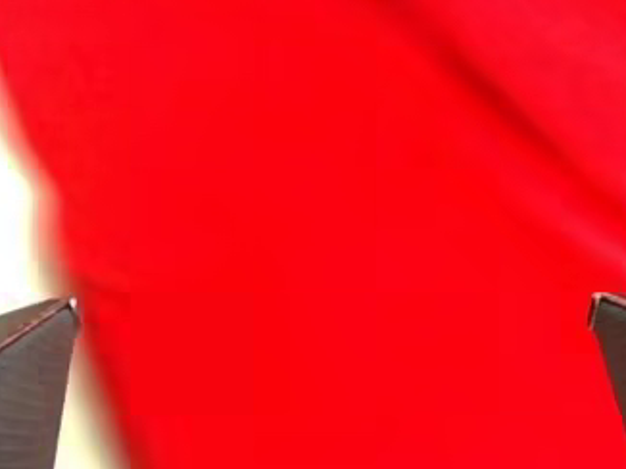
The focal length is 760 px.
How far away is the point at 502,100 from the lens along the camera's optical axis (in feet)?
0.722

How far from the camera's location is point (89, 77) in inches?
7.55

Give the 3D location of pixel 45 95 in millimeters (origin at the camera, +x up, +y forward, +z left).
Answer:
(35, 186, 67)

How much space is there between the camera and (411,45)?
0.741ft

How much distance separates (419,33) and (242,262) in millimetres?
99

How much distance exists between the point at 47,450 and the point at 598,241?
15.5cm

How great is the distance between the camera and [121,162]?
0.589 ft

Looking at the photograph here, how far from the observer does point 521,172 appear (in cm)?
20.7

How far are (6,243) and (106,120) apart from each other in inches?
1.67

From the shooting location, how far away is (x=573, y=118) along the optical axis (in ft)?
0.724

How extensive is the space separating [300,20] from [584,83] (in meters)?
0.086

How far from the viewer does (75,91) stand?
0.619 feet

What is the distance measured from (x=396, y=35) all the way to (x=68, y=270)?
12.1 centimetres

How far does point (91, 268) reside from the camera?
0.162 m

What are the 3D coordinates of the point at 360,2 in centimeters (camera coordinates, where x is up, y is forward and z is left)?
(7.0, 23.1, -1.4)

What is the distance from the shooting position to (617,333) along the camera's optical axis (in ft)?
0.316

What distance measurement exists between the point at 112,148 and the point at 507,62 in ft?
0.386

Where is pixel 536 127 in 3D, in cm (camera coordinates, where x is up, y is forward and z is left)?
(3.0, 21.7, -6.2)
